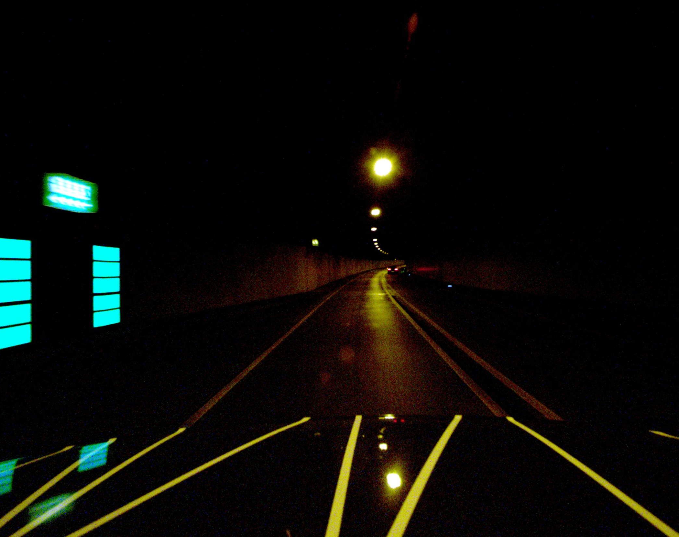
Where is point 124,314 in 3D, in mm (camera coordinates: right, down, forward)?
(-5096, 1098, 7467)

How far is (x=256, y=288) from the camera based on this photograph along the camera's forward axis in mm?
12489

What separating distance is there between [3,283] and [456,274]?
20255 millimetres

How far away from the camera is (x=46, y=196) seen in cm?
577

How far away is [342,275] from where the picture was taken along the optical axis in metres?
34.6

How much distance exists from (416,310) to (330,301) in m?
5.27

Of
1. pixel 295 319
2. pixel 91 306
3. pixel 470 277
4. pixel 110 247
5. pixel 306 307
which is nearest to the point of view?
pixel 91 306

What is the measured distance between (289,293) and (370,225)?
38.3 ft

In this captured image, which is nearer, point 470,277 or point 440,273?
point 470,277

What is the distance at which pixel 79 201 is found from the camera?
18.7ft

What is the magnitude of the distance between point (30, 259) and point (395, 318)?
8.00 meters

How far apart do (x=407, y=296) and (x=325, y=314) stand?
5405 millimetres

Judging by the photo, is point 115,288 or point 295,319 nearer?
point 115,288

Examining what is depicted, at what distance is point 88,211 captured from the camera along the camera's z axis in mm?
5897

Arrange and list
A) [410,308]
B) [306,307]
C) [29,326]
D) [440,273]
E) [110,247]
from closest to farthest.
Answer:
[29,326]
[110,247]
[410,308]
[306,307]
[440,273]

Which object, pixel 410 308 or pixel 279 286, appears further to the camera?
pixel 279 286

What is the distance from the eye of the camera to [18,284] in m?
5.32

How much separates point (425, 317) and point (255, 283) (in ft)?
23.4

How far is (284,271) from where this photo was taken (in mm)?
14641

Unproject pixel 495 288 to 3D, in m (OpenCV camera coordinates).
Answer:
(8.10, 1.03, 14.58)

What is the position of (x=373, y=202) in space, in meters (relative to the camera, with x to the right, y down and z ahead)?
(1.87, -3.36, 15.00)

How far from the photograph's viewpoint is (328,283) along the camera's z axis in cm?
2477

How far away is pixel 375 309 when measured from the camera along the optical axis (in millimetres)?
10682
